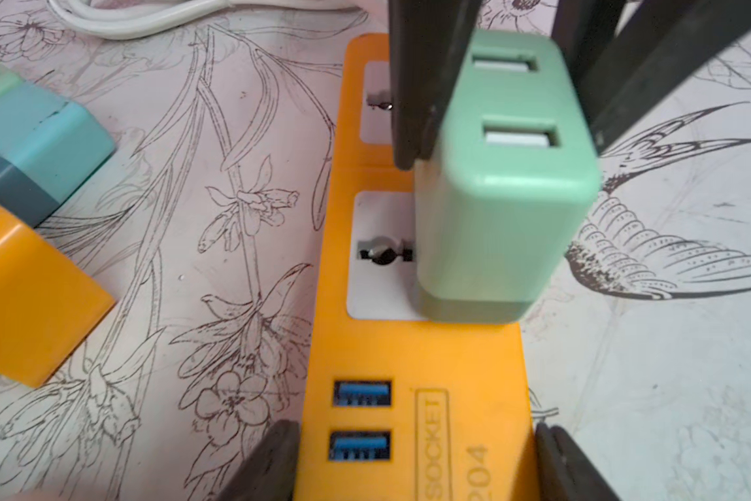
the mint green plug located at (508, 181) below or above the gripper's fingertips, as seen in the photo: above
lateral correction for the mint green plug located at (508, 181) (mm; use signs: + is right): +13
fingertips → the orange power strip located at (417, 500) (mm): 19
